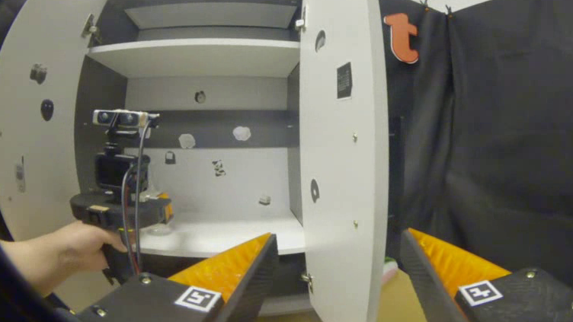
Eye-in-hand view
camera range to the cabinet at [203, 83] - 24.4 in
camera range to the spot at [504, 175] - 27.6 in
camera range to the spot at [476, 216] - 32.4 in
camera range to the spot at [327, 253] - 13.1 in
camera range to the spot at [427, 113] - 35.6 in
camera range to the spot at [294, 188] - 24.8 in
